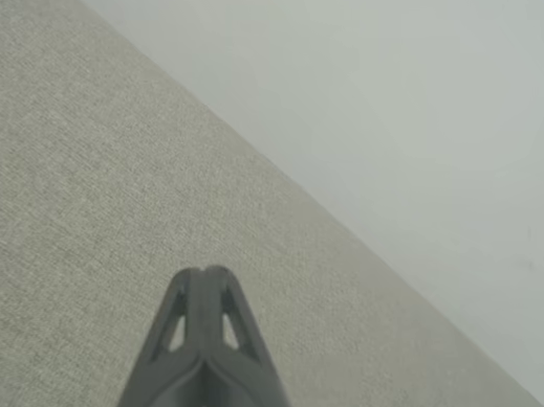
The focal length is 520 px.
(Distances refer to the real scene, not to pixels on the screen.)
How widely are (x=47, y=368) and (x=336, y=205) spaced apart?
0.579 metres

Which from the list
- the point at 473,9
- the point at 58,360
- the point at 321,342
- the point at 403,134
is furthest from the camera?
the point at 403,134

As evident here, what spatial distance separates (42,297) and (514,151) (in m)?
0.633

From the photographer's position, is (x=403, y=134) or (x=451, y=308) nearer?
(x=403, y=134)

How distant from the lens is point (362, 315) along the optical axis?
1.247ft

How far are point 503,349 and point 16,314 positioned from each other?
0.846 meters

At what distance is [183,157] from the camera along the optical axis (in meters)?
0.345

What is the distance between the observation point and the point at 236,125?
672 millimetres

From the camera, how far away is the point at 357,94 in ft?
2.125

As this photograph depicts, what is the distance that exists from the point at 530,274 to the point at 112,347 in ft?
2.385

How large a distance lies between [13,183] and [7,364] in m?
0.088

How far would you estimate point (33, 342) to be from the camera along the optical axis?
0.184 meters

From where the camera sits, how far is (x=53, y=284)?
20.6cm

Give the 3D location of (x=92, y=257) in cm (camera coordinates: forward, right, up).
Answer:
(22.9, -8.3, -2.5)

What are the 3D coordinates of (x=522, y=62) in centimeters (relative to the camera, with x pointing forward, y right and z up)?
(62.2, 28.6, 16.1)

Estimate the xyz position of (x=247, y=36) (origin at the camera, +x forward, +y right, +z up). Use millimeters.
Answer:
(617, -29, 196)

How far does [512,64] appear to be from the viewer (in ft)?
2.046

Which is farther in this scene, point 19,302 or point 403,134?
point 403,134

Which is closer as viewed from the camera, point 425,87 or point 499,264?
point 425,87

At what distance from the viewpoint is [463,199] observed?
0.718 meters

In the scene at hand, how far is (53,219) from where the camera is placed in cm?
22.8

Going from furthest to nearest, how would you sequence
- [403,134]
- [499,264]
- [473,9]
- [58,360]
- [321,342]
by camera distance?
[499,264] → [403,134] → [473,9] → [321,342] → [58,360]

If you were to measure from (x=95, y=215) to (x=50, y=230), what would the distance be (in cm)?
3.0
